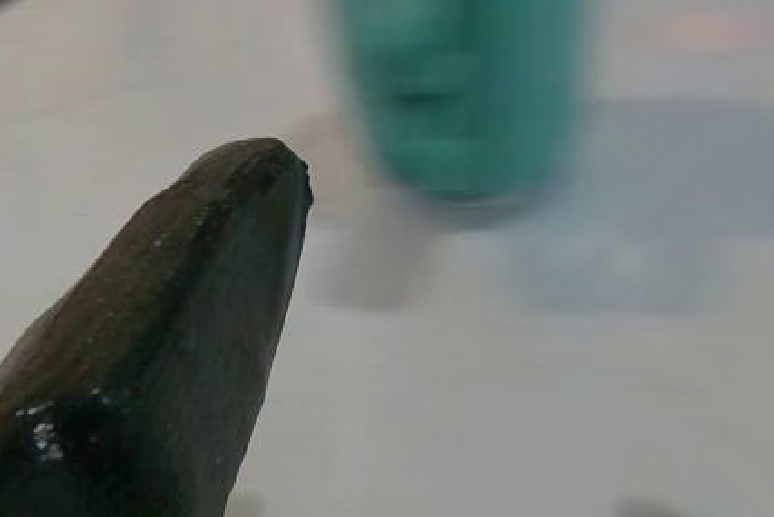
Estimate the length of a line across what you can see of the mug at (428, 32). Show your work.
Actual size ≈ 6.7 cm
Opposite edges: (336, 32), (586, 32)
Size in the image = 586 - 336 = 250 px
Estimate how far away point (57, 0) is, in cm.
41.5
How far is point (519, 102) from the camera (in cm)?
19.4
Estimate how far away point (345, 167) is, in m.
0.248
